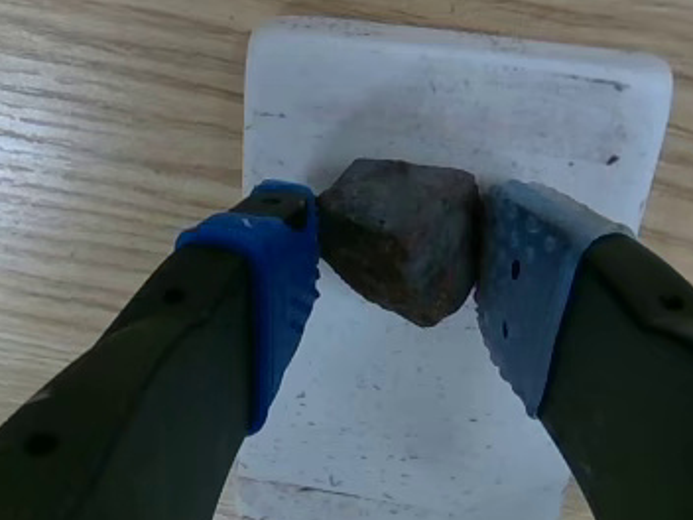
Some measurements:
Is the breadth of the dark brown mineral smaller than 0.06 metres?
Yes.
Distance of the white streak plate at column 441, row 142 relative to the dark brown mineral at column 400, row 237 (m)? Tell me briefly.
roughly 0.018 metres
